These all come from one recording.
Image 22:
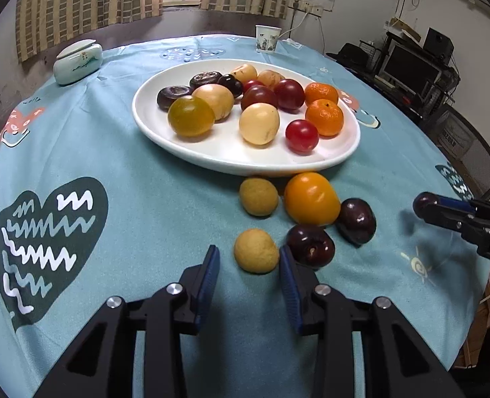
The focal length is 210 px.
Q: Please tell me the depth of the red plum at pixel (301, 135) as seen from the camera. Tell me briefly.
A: I'd say 17.2 centimetres.
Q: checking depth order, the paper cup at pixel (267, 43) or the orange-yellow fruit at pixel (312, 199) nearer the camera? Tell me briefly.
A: The orange-yellow fruit, I think.
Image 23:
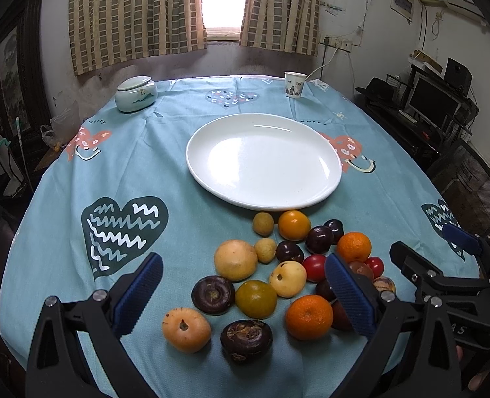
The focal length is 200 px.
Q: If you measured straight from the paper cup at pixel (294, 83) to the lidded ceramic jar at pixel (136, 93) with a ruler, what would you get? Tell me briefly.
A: About 47.7 centimetres apart.
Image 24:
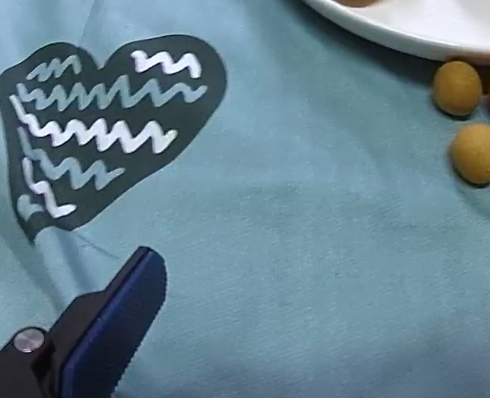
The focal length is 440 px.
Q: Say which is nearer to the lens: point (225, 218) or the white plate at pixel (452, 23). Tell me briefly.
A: It's point (225, 218).
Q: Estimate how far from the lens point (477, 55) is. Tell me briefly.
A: I'd estimate 18.5 centimetres.
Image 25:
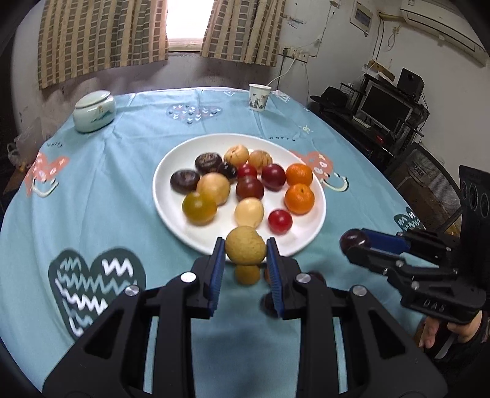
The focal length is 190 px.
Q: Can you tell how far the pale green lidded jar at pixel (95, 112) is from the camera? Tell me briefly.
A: That's 32.2 centimetres.
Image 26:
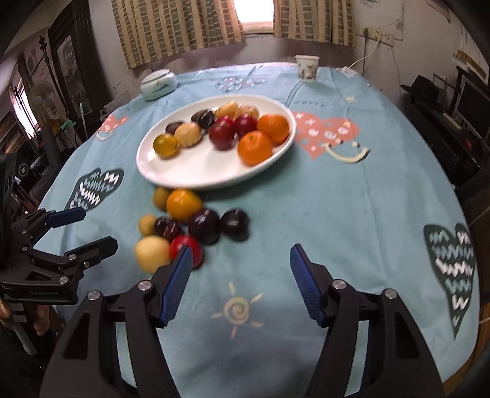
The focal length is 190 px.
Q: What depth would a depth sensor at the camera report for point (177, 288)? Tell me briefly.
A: 8.4 centimetres.
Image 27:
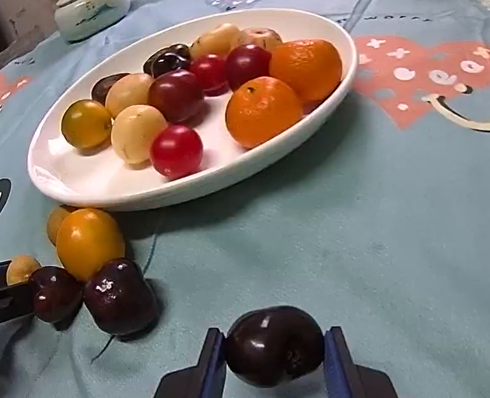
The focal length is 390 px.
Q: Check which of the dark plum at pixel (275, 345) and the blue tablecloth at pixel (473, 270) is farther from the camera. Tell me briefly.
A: My answer is the blue tablecloth.
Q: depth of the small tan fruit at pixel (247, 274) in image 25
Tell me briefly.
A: Somewhere near 18.2 centimetres.
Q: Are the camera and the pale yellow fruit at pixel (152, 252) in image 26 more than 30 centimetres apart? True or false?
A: False
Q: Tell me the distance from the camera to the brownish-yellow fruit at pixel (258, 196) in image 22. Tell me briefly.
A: Somewhere near 13.4 centimetres.
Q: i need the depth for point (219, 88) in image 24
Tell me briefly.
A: Somewhere near 22.7 centimetres.
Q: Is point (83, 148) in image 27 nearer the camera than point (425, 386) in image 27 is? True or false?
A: False
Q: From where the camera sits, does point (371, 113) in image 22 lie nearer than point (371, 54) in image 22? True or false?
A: True
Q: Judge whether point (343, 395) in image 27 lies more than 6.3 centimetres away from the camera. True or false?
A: True
